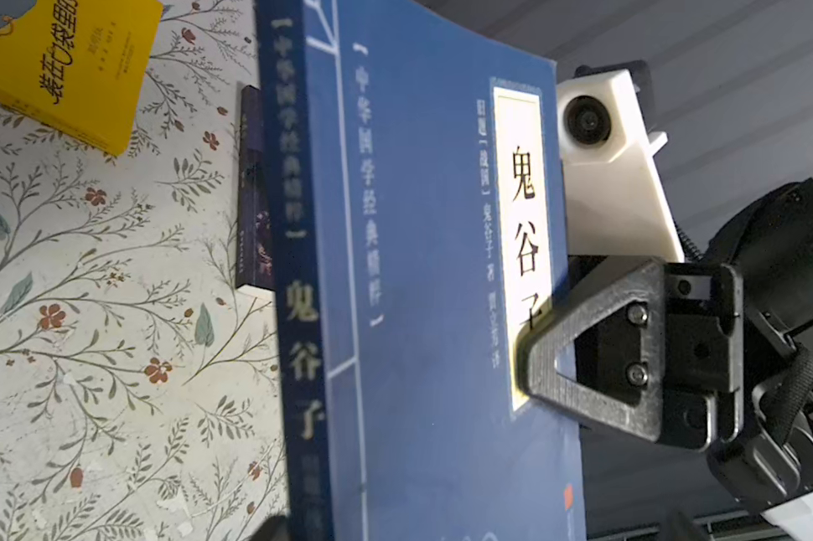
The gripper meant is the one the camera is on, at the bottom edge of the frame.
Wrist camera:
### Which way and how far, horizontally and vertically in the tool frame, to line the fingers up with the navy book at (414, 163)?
Left by 0.012 meters, then up by 0.044 meters.

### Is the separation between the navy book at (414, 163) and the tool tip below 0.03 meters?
Nope.

